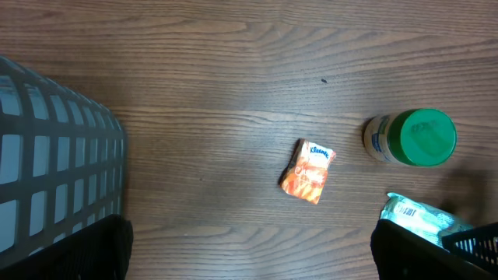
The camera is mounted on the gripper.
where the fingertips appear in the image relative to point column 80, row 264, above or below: Above.
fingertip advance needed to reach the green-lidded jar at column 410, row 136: 18.0 cm.
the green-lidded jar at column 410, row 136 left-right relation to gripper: Right.
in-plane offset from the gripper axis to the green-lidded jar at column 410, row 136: Right by 17.7 cm, down by 4.5 cm.
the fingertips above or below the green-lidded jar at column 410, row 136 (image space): Below.
